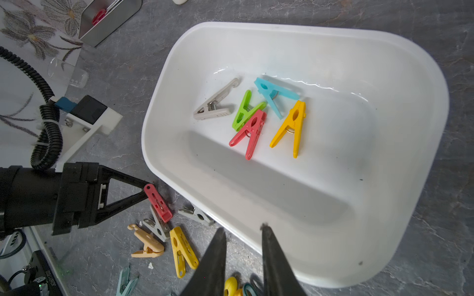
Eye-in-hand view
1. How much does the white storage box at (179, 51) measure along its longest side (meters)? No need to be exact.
0.24 m
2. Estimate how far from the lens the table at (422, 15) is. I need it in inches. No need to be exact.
6 in
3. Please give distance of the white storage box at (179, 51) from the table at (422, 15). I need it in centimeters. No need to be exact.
24 cm
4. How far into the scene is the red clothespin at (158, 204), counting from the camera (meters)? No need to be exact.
0.24 m
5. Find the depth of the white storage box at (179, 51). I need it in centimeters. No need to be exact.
20 cm
